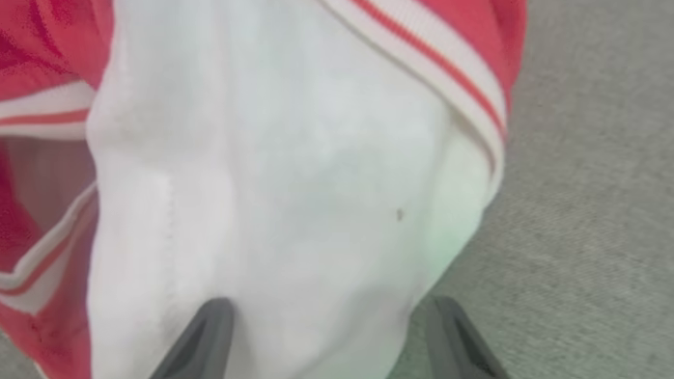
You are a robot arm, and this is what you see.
Is the surface at (553, 127) more than 7 centimetres from where the picture was taken?
Yes
Please compare the surface at (614, 160) and the surface at (166, 336) and say which is nearer to the camera.
The surface at (166, 336)
Give me the depth of the surface at (461, 275). (in cm) No need to be exact. Write numbers in words.
Fourteen centimetres
Estimate how far the surface at (166, 336) lies from the surface at (375, 98) in the physical scene. (in cm) No need to be exact. Write numbers in words.
Six centimetres
Can you tell how far the surface at (650, 81) is from the camera, in cm? No need to be exact. Write numbers in words.
Eighteen centimetres
What is the distance between the surface at (553, 127) and the surface at (614, 160), measured point to point, in cm? No need to be exact. Write numbers in words.
Two centimetres
Compute the depth of the surface at (375, 98) in camera coordinates. (in cm) No need to be exact. Write numbers in words.
Nine centimetres
